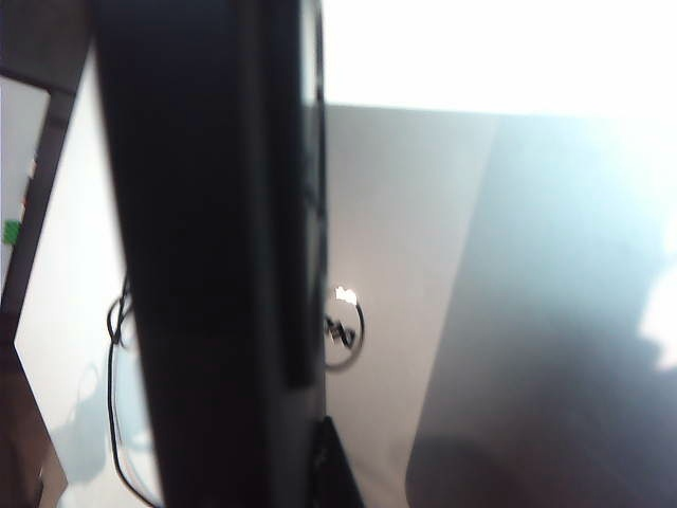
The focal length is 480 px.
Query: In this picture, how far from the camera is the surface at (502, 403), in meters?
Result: 0.170 m
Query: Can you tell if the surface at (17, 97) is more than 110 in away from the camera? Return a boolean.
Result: false
